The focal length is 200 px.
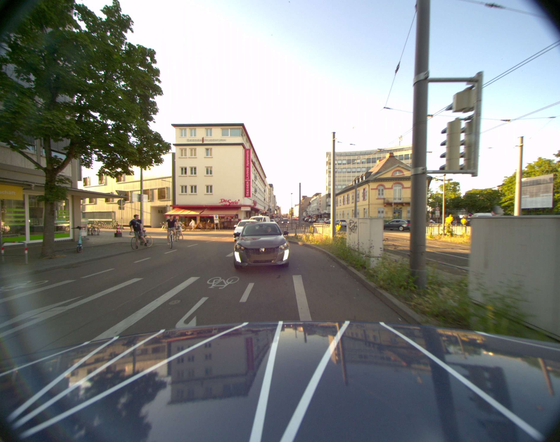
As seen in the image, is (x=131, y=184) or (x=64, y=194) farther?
(x=131, y=184)

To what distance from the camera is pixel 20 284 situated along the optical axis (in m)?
5.53

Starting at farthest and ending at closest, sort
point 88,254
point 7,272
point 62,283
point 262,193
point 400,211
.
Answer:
point 262,193 → point 400,211 → point 88,254 → point 7,272 → point 62,283

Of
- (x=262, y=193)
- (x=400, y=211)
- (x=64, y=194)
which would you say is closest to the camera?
(x=64, y=194)

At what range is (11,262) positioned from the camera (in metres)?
7.75

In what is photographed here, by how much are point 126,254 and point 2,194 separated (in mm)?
5347

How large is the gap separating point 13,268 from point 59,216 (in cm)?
4750

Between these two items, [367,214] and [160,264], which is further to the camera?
[367,214]

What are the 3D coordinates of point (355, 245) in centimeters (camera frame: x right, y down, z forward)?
(242, 72, 636)

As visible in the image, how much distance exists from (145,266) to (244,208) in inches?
858

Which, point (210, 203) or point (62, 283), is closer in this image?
point (62, 283)

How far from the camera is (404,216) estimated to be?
1428 inches

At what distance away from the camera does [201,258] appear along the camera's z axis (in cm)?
867

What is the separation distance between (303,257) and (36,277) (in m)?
8.85

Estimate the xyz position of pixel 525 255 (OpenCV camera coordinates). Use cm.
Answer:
(237, 31, 190)

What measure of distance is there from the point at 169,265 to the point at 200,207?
24.5 meters

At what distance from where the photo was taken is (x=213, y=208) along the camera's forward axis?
29.9 m

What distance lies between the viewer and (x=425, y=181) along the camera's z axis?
146 inches

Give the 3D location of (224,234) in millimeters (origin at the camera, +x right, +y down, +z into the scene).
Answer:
(-5707, 1171, 19670)

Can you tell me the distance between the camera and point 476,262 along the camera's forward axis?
7.64ft

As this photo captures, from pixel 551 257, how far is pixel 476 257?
0.63m

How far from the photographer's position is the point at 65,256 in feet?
29.5

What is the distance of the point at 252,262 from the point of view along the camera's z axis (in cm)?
533
